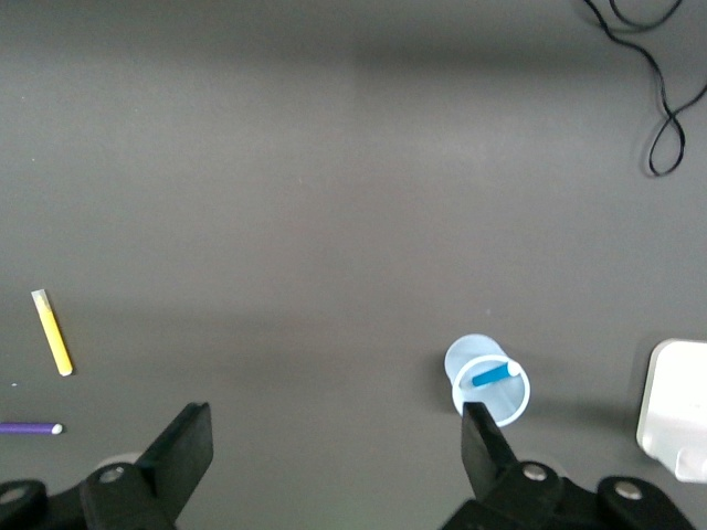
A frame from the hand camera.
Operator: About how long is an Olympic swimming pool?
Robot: 50 metres
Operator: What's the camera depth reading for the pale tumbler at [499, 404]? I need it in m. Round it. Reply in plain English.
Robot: The camera is 0.53 metres from the pale tumbler at [499, 404].
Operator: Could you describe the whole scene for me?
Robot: A grey surface holds a few scattered items: a yellow stick, a purple one, and a pale blue cup with a blue stick in it. A white plastic-looking object sits at the right edge and a black cable curls in the upper right corner. Two dark gripper fingers reach in from the bottom.
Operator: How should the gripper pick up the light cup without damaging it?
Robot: Grip it gently and keep it upright.
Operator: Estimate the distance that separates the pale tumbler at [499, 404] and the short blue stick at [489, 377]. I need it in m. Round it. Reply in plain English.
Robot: It comes to 0.04 metres.
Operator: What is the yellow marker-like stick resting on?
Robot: It is lying on the plain grey surface.
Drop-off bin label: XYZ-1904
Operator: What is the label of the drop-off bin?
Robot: The drop-off bin is labelled XYZ-1904.
